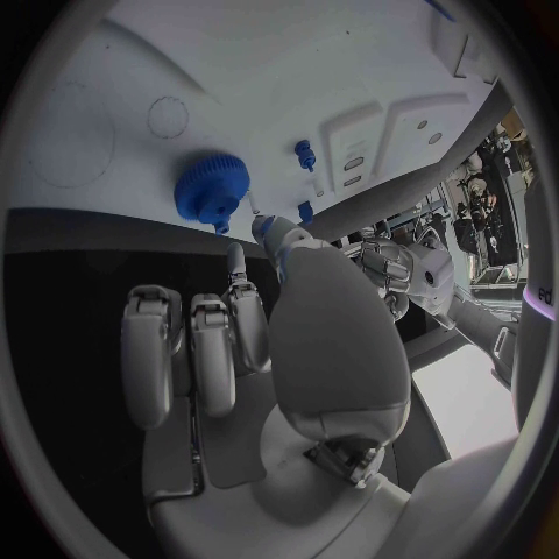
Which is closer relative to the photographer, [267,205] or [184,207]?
[184,207]

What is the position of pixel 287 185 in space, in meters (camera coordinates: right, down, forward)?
(0.013, -0.083, 0.161)

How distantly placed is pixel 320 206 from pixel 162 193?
0.218 m

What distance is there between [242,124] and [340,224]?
0.374 metres

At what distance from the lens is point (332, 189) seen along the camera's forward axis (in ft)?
0.631

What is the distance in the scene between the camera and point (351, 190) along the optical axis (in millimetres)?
199

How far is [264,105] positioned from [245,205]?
0.342 ft

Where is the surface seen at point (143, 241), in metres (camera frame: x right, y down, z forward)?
(-0.160, -0.037, 0.149)

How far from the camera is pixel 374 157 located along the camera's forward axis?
0.435 ft

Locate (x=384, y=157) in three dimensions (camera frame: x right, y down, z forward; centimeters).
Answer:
(12.5, -11.1, 13.2)

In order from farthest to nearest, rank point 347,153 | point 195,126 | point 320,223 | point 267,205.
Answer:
point 320,223 > point 267,205 > point 347,153 > point 195,126

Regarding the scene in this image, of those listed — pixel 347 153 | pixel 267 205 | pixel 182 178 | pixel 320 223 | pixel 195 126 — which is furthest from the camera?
pixel 320 223

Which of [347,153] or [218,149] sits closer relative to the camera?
[218,149]

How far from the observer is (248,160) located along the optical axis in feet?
0.359

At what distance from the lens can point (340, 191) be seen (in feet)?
0.632

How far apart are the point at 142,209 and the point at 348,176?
0.704 feet

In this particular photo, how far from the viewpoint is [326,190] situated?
19.3cm

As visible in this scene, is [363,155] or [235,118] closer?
[235,118]

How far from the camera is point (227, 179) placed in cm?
9.8

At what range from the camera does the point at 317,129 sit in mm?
98

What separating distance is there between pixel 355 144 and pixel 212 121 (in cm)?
11.8

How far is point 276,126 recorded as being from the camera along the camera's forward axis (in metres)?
0.087

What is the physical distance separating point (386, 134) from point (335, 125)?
0.208 ft
